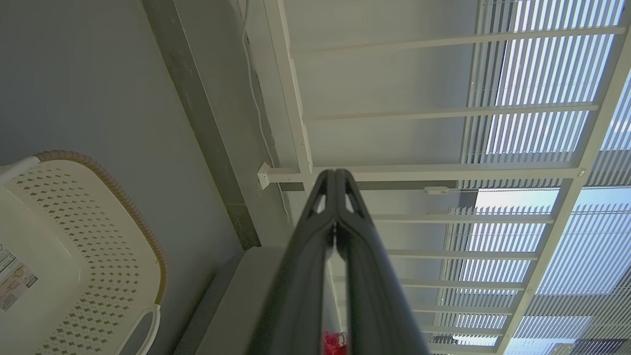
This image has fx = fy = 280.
what's the real distance pixel (x=157, y=89) to pixel (x=77, y=125)
Roughly is fine.
200 mm.

How far away does pixel (x=77, y=125) sit from the point where this was shot? Roughly is fine.
443 mm.

How far off is pixel (x=572, y=73) from whoever took this picture? Roughly is fine.
669 mm.

Which is nearer to us in this shot, pixel (x=162, y=205) or pixel (x=70, y=43)?
Pixel (x=70, y=43).

